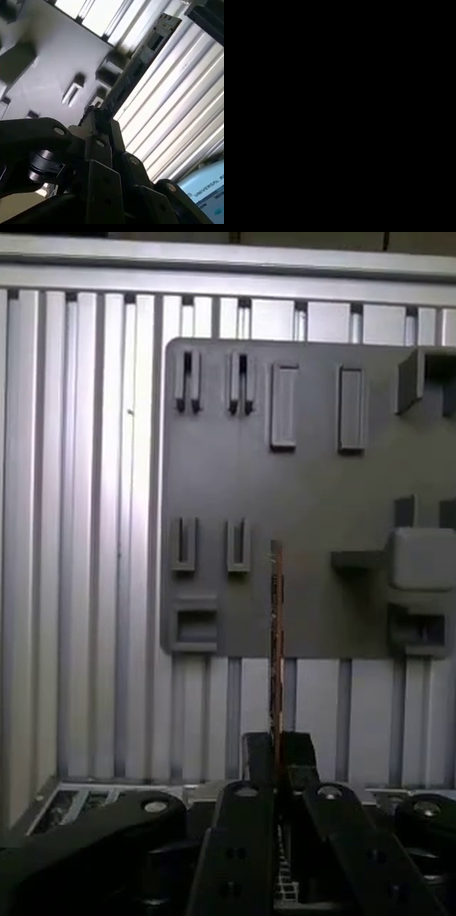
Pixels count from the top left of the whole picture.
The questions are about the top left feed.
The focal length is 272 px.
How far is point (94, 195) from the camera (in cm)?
8.0
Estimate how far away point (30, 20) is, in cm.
33.8
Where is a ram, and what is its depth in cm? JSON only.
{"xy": [138, 62], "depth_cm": 15.0}
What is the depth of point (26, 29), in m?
0.343
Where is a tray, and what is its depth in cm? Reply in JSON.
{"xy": [46, 50], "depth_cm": 35.6}
